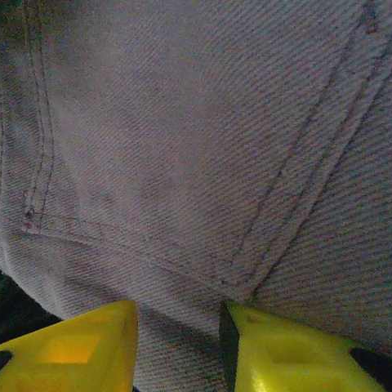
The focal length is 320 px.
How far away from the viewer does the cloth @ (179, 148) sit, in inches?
3.5 in

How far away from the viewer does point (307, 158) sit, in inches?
3.0 in

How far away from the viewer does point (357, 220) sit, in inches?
2.9 in

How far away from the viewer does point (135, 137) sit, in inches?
3.7 in

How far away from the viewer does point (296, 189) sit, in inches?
3.0 in

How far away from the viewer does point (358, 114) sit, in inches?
2.8 in

